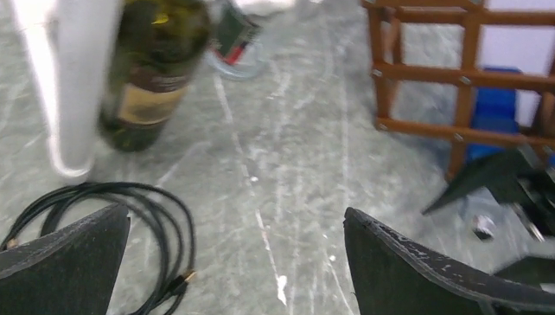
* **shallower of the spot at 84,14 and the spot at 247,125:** The spot at 84,14
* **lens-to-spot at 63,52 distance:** 17.0 cm
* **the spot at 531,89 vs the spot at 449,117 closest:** The spot at 531,89
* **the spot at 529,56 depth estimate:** 78.0 cm
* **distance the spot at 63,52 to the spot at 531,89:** 48.0 cm
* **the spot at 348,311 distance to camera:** 46.5 cm
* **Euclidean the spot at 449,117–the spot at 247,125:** 40.1 cm
